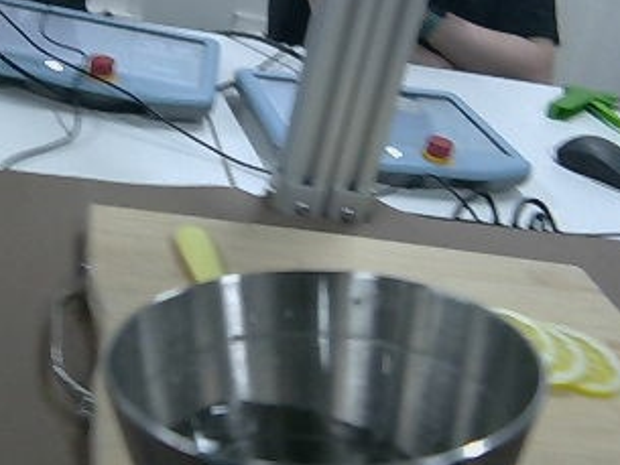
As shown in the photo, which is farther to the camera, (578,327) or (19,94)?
(19,94)

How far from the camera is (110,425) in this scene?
0.458 metres

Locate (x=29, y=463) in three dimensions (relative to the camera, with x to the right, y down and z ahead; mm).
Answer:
(-126, 104, 427)

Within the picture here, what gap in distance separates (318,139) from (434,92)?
20.17 inches

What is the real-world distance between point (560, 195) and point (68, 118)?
0.517 metres

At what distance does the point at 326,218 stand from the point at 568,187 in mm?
413

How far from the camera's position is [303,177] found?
71.0 centimetres

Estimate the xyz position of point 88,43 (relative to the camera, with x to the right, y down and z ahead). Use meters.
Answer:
(-0.244, -0.208, 1.016)

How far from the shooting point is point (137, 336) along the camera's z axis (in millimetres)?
234

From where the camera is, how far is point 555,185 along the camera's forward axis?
1041 mm

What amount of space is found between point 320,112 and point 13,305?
267 millimetres

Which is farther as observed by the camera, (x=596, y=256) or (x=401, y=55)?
(x=596, y=256)

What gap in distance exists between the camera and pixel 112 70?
37.28 inches

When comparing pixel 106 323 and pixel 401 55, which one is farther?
pixel 401 55

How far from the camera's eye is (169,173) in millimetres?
809

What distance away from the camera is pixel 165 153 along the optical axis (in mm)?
857

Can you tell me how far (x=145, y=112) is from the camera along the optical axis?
0.928 m

